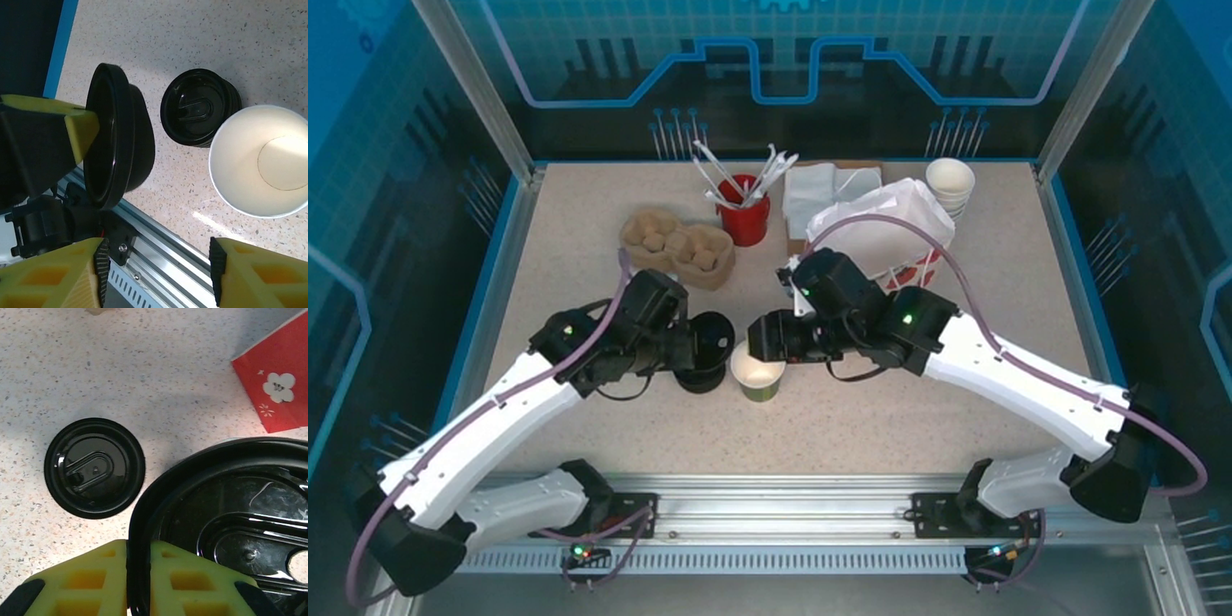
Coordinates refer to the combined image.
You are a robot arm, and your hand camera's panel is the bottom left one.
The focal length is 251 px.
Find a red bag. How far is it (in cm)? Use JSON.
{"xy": [295, 372], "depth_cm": 24.9}
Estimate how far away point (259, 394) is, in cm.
30.3
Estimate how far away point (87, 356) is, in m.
0.281
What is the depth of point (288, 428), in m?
0.295
